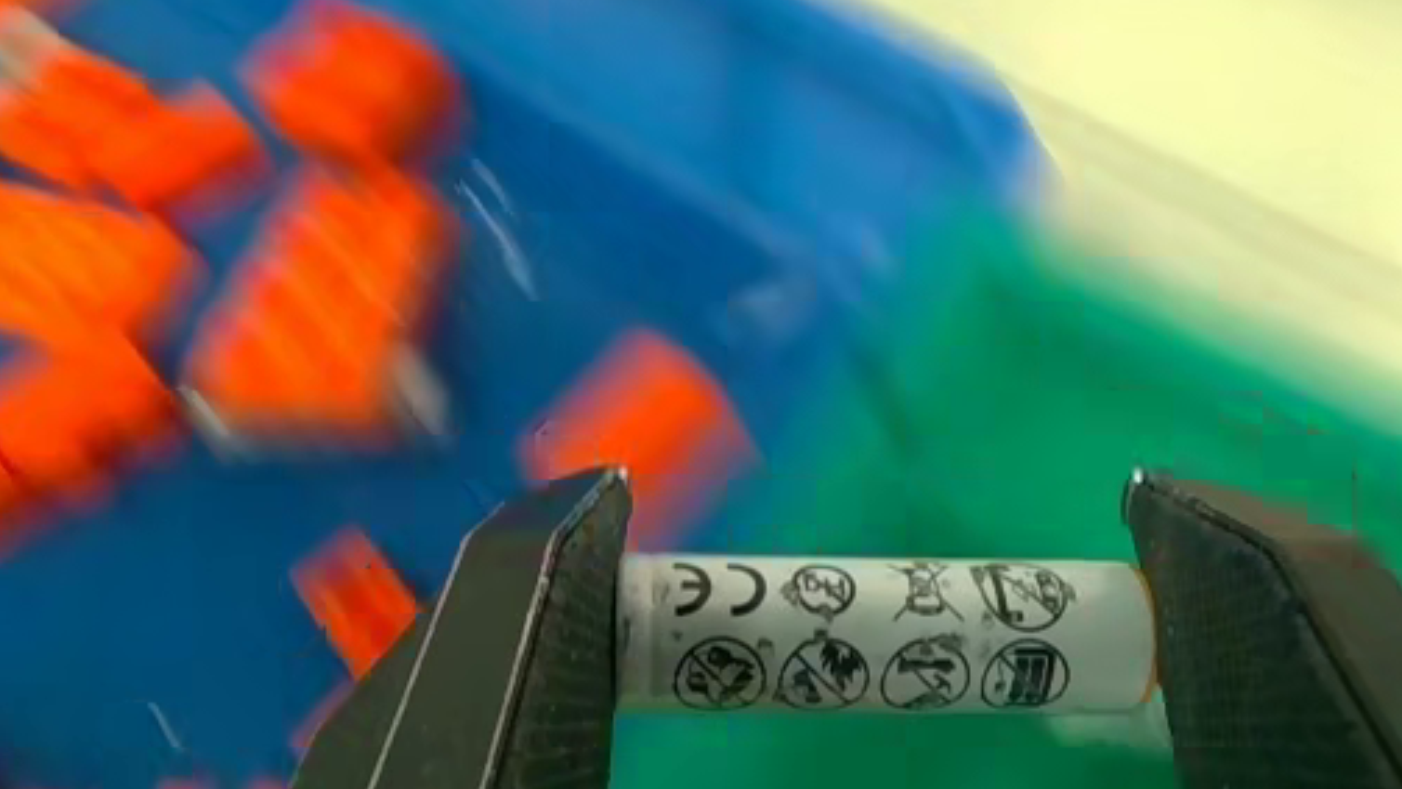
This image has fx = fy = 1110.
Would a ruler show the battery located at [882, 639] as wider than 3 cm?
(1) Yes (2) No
(2) No
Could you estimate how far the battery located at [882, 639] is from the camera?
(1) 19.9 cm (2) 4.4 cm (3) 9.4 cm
(3) 9.4 cm
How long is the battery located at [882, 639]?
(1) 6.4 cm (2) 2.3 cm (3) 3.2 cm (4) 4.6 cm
(4) 4.6 cm
